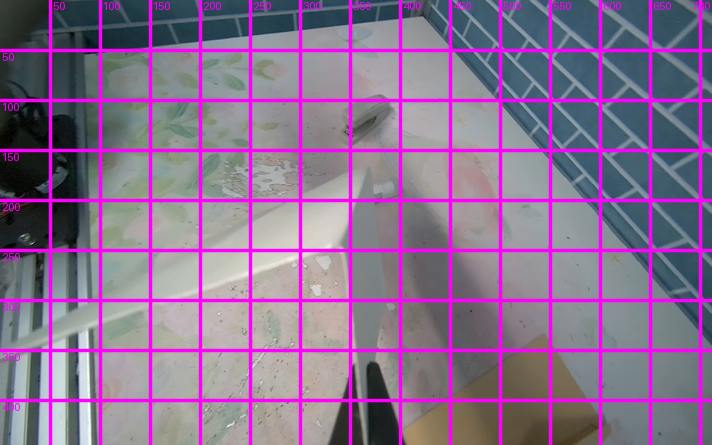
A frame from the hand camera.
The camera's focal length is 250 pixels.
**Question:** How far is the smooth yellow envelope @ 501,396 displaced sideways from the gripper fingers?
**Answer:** Right: 16.2 cm.

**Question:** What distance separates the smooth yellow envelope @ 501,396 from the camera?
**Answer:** 28.9 cm.

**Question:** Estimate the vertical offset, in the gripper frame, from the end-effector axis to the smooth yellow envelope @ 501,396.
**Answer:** Down: 19.9 cm.

